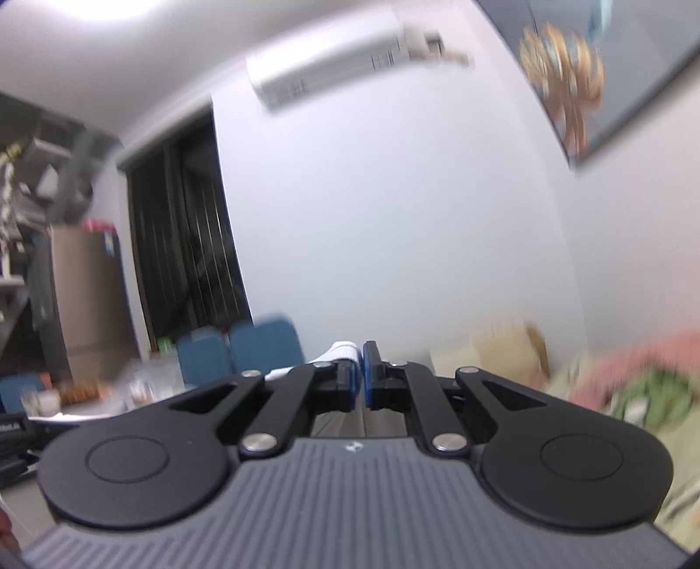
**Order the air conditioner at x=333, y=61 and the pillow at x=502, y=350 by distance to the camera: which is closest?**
pillow

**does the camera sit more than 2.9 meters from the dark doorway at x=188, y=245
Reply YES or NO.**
NO

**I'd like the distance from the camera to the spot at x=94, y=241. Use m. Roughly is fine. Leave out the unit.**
1.6

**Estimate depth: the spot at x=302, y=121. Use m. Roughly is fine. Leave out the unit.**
1.6

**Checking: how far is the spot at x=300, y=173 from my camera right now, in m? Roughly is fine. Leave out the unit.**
1.6

